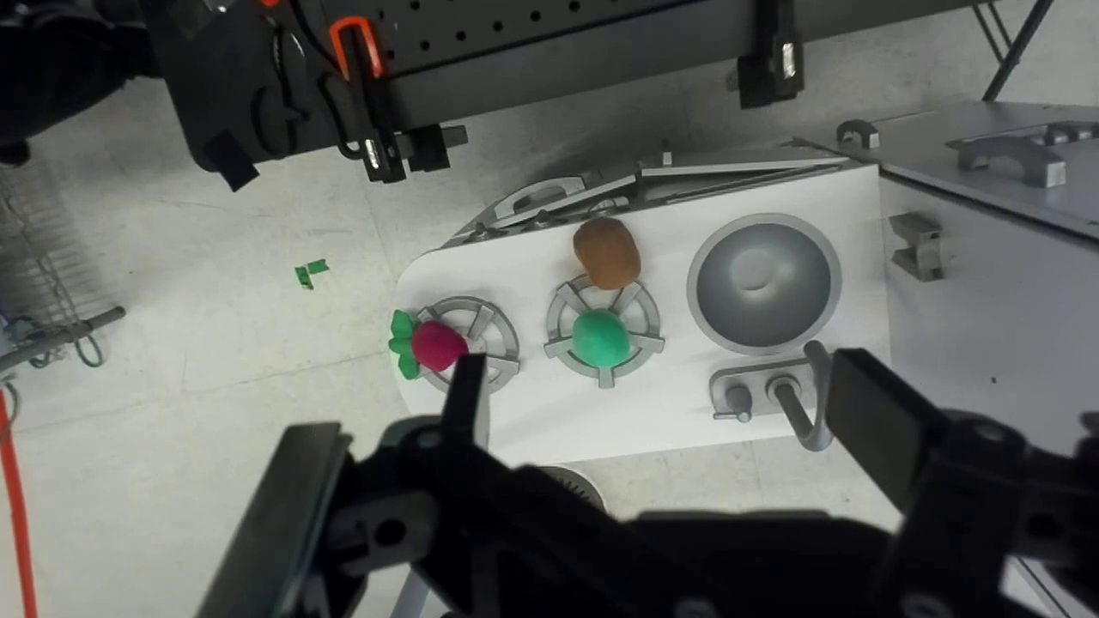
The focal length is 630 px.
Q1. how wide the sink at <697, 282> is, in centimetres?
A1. About 16.1 centimetres.

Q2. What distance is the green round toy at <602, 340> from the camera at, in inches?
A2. About 25.7 inches.

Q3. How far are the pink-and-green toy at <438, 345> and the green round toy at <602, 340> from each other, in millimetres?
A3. About 195 millimetres.

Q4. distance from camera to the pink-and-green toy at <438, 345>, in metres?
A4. About 0.723 metres.

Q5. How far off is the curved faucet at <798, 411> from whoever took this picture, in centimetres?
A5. About 63.6 centimetres.

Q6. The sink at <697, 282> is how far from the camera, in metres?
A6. About 0.693 metres.

